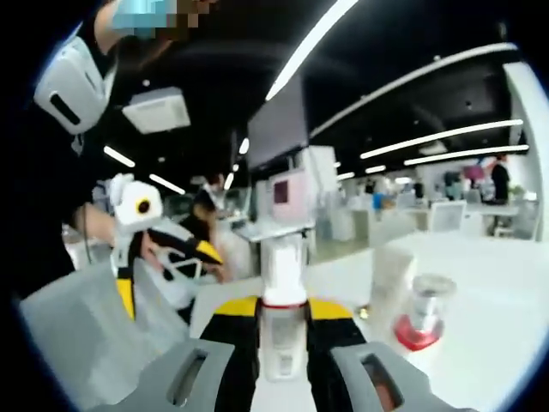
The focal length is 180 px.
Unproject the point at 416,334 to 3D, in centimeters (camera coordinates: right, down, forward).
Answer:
(9.6, 8.7, 8.5)

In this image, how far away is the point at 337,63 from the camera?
1.781 meters

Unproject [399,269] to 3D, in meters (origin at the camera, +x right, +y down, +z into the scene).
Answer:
(0.092, 0.043, 0.122)

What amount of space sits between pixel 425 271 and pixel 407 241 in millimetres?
398

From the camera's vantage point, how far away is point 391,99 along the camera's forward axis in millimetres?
2398

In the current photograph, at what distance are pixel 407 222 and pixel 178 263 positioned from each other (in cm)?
275.9

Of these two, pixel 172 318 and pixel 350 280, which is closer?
pixel 172 318

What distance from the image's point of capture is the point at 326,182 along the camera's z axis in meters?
4.508

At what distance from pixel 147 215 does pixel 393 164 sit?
601.1cm

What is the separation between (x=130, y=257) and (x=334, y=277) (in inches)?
20.13

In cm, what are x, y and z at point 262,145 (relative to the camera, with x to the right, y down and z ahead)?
(-12.2, -37.0, 91.2)

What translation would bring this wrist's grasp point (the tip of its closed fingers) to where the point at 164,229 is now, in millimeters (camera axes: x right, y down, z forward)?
(-204, -33, 117)

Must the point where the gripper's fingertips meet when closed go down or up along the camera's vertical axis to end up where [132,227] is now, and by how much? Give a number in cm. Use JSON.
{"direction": "up", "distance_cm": 3.7}

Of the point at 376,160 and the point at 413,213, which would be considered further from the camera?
the point at 376,160

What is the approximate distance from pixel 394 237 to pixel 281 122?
7.993 ft

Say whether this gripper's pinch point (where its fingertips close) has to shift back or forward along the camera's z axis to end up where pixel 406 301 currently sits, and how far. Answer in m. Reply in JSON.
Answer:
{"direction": "back", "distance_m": 0.019}

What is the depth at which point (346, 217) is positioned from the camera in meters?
3.540

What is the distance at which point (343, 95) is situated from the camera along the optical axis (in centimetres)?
258.2

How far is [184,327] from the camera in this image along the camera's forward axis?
0.282m

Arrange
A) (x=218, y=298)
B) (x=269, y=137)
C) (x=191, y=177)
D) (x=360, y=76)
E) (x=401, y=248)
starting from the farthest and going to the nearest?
(x=191, y=177), (x=360, y=76), (x=269, y=137), (x=401, y=248), (x=218, y=298)

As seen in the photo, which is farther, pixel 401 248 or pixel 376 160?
pixel 376 160

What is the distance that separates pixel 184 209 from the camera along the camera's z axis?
4809 millimetres

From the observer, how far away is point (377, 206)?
2747mm

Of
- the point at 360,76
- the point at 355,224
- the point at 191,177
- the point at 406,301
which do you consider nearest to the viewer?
the point at 406,301

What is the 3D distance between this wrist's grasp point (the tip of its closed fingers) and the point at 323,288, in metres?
0.361

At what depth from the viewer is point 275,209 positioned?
96.3 centimetres

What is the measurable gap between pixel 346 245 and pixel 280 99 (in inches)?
123.09
